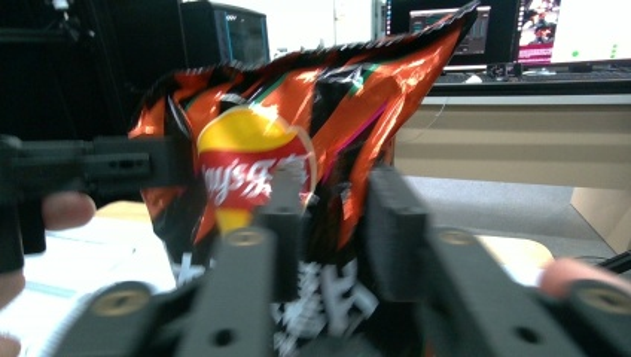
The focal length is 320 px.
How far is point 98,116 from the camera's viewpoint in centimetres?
137.6

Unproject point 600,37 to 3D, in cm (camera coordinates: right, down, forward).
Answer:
(129.9, -63.8, 146.4)

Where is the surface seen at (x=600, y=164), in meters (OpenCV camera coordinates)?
(1.193, -0.057, 1.340)

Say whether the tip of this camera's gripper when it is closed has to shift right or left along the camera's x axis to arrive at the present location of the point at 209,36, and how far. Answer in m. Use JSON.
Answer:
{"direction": "left", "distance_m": 0.483}

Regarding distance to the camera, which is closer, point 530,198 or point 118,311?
point 118,311

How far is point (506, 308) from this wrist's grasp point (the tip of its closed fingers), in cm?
6.7

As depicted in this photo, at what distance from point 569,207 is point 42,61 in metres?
2.647

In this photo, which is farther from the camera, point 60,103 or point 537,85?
point 60,103

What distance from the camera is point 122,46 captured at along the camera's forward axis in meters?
1.362

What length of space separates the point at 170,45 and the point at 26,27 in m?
0.457

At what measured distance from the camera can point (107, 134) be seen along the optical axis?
1423 millimetres

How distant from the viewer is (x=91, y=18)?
1.242 meters

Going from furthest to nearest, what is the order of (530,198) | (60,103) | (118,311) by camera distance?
1. (530,198)
2. (60,103)
3. (118,311)

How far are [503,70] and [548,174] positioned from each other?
1.846ft

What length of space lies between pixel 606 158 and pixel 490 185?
0.903 metres

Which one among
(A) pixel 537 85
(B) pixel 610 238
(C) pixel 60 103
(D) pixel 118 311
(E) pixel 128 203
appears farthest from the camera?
(B) pixel 610 238

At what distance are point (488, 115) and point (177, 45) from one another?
1336mm

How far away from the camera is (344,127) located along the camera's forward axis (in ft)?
0.415

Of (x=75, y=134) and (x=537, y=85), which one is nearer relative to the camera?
(x=537, y=85)

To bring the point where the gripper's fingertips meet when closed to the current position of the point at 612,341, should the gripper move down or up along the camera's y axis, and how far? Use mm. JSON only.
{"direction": "down", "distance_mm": 18}

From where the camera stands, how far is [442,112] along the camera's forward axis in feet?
4.655

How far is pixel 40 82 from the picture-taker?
117.2 centimetres

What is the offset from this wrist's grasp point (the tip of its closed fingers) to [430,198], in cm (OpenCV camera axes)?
(74.4, 12.7, 198.3)

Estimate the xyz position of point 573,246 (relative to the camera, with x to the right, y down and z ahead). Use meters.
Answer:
(1.256, 0.331, 1.556)

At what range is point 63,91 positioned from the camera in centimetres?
123.7

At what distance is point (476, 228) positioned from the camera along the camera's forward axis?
175.4cm

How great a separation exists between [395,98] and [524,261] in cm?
42.2
